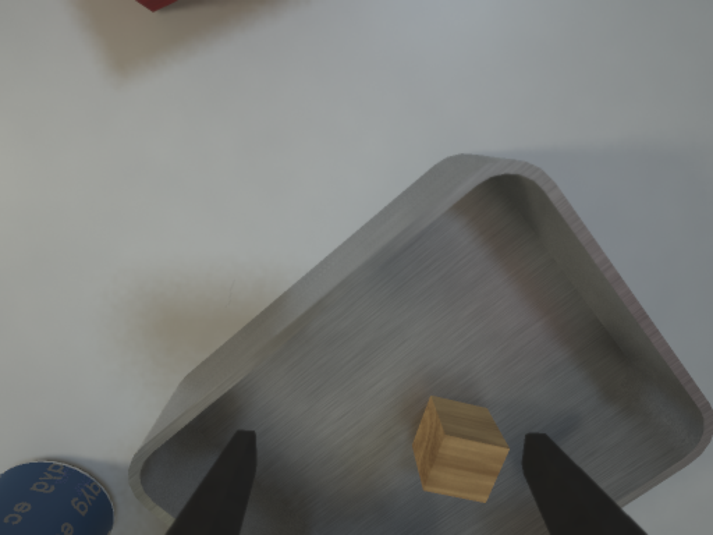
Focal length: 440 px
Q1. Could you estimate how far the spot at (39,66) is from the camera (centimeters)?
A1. 14.7 cm

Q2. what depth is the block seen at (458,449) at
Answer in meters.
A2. 0.164 m

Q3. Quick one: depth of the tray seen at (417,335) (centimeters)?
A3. 17.8 cm

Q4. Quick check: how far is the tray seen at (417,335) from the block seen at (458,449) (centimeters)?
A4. 4.5 cm

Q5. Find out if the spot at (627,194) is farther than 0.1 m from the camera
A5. Yes

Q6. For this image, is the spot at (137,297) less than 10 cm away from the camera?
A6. No

